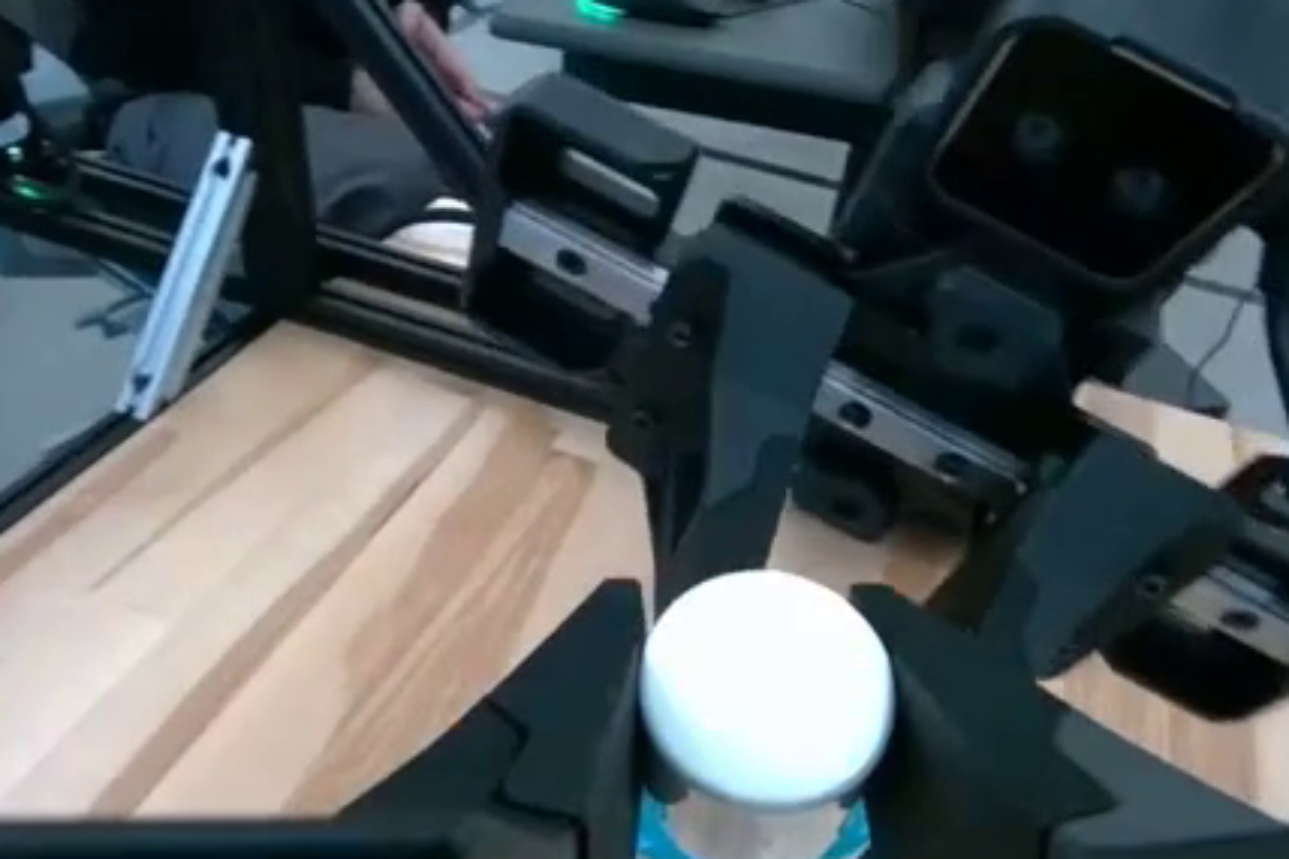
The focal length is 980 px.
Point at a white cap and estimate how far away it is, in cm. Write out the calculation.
Pixel: (763, 673)
Opposite edges: (642, 668), (891, 710)
Size in the image = sqrt((891 - 642)^2 + (710 - 668)^2) = 253 px
Physical size ≈ 2.2 cm
Distance = focal length * physical size / size in the image = 980 * 2.2 / 253 = 8.5 cm
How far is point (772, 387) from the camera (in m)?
0.15
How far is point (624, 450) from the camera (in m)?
0.19
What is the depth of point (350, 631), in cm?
40.6
